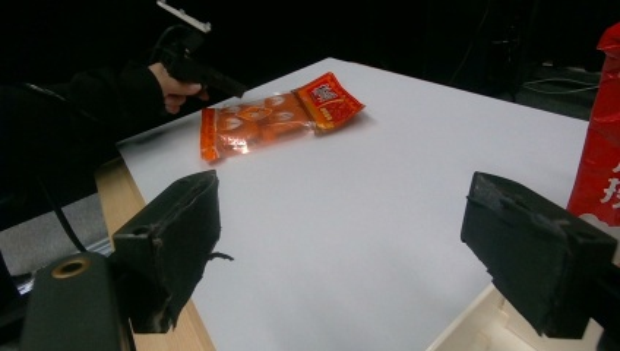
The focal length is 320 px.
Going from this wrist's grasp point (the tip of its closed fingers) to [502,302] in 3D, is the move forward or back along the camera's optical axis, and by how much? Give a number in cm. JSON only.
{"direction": "forward", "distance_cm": 10.1}

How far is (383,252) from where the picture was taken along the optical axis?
11.64 inches

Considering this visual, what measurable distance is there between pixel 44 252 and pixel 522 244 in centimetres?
173.0

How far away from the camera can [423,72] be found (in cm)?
154.4

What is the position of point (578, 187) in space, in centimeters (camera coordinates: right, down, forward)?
(16.6, 0.8, 19.5)

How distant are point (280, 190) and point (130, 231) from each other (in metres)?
0.330

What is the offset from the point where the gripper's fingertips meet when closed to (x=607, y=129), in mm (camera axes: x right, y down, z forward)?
(153, -31, 59)

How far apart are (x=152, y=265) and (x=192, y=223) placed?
1.5 cm

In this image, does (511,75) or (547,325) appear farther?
(511,75)

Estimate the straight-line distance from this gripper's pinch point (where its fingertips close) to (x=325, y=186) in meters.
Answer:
0.272

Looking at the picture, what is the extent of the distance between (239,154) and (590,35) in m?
2.148

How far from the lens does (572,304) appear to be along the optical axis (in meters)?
0.064

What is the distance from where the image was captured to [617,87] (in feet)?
0.531

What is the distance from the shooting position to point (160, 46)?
19.17 inches

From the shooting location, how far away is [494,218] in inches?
3.20

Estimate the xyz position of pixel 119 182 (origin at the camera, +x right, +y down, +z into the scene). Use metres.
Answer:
(-0.285, 0.011, 0.475)

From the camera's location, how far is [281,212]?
36.1 centimetres

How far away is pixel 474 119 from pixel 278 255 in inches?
13.32

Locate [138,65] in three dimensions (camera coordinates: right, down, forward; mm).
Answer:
(-270, -174, 499)

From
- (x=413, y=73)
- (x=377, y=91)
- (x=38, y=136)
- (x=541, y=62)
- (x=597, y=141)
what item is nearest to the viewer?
(x=597, y=141)

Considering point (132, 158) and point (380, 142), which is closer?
point (380, 142)

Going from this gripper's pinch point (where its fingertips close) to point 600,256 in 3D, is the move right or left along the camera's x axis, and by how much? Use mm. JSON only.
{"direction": "right", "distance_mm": 46}

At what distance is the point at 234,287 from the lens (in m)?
0.291

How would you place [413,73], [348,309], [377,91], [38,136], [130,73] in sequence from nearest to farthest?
[348,309], [38,136], [130,73], [377,91], [413,73]

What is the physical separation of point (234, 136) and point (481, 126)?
350mm

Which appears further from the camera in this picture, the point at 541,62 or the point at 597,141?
the point at 541,62

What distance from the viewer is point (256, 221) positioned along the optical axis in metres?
0.356
